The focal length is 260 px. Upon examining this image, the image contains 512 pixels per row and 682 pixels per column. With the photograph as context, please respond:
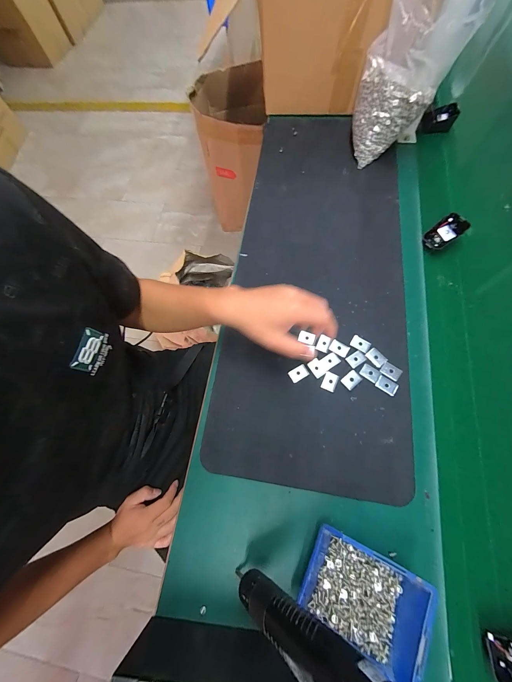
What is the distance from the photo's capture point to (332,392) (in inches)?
15.43

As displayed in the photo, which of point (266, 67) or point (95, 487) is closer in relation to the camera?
point (95, 487)

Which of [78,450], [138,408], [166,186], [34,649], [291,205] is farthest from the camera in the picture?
[166,186]

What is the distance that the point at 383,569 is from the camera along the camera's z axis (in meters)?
0.306

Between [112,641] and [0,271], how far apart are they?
134.5 centimetres

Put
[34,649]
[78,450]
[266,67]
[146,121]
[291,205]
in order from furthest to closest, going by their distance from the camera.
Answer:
[146,121] > [34,649] > [266,67] > [291,205] > [78,450]

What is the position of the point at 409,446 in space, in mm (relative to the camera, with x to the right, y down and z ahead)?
(216, 148, 356)

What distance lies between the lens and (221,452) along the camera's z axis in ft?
1.226

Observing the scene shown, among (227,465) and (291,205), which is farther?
(291,205)

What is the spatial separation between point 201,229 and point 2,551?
1.533m

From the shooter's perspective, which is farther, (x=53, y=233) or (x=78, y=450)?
(x=78, y=450)

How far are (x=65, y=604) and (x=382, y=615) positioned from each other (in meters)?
1.263

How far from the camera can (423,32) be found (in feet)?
1.205

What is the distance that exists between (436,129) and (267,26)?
0.430m

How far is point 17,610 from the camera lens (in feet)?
1.141

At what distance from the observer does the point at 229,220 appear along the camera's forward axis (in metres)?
1.443

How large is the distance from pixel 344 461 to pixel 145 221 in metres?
1.722

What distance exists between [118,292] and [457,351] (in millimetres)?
549

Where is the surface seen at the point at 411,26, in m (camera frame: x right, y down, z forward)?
(0.228, -0.461, 0.372)

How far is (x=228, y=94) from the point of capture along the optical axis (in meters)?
1.200

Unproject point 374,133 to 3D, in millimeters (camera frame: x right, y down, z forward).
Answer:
(241, -421, 514)

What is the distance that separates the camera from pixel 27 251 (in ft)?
0.683

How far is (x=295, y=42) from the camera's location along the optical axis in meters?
0.533
